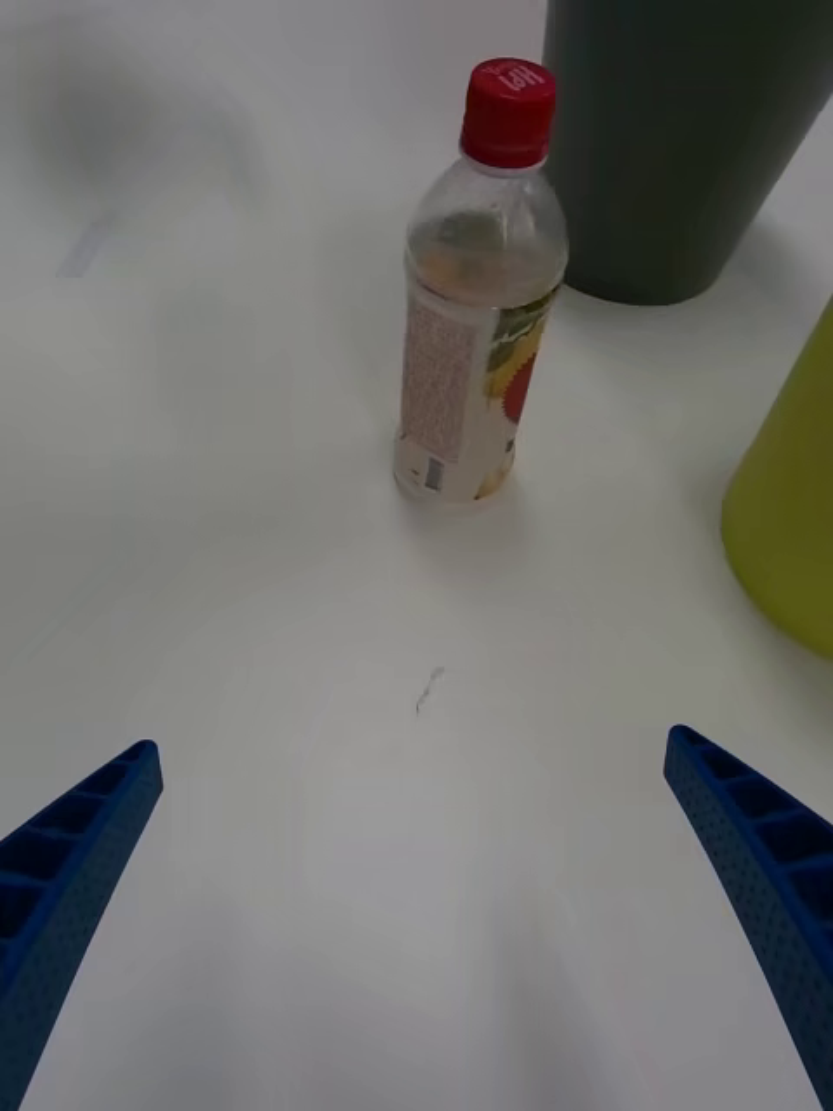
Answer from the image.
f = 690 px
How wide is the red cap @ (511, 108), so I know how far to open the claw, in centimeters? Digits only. 2.9
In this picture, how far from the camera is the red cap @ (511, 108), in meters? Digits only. 0.220
